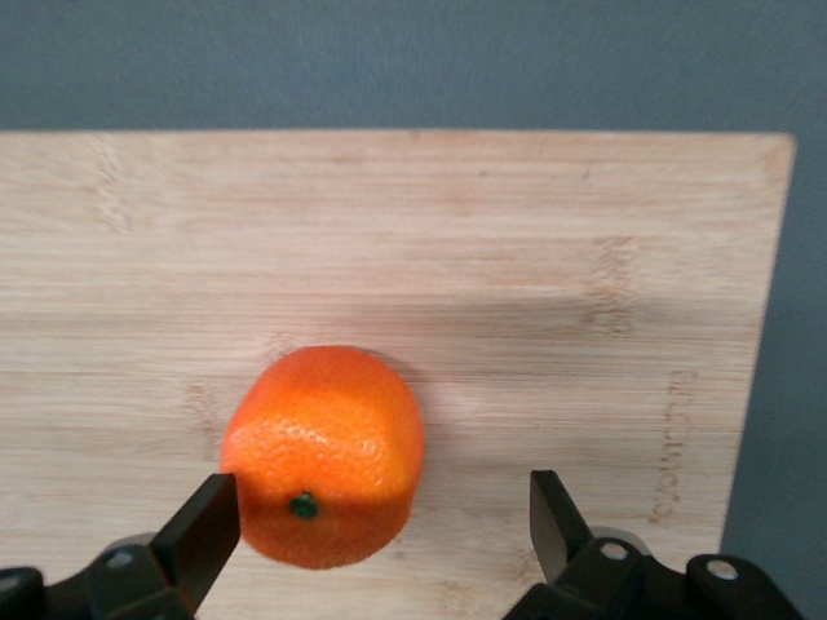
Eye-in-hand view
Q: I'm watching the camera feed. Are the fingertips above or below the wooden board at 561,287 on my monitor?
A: In the image, the fingertips are below the wooden board at 561,287.
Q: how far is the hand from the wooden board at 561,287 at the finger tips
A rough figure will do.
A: Distance is 10cm.
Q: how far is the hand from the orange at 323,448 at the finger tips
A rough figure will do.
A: Distance is 4cm.
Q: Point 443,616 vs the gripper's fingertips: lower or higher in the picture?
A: In the picture, point 443,616 appears lower than the gripper's fingertips.
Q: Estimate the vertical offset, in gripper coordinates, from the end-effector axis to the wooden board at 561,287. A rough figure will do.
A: Go 7cm up.
